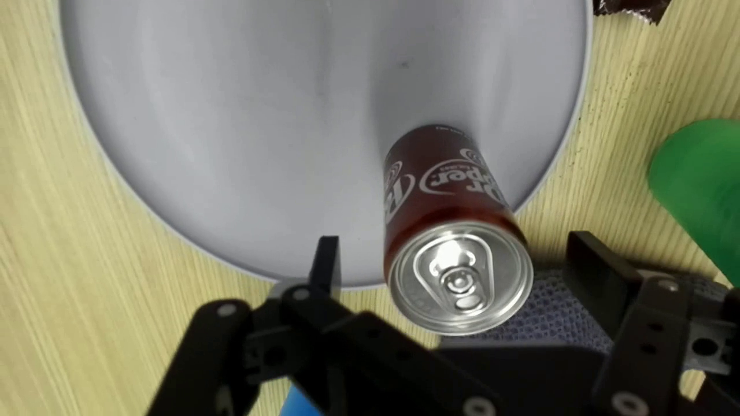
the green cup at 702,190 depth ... 20 centimetres
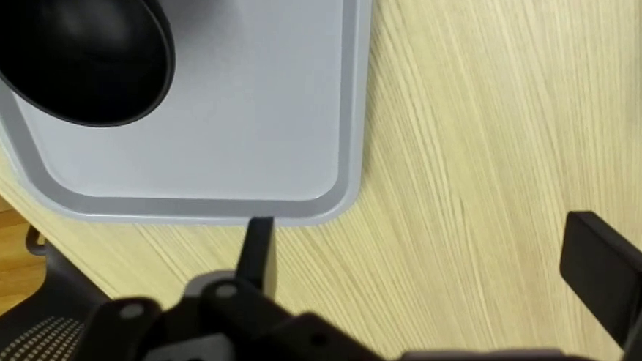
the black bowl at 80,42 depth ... 38 centimetres
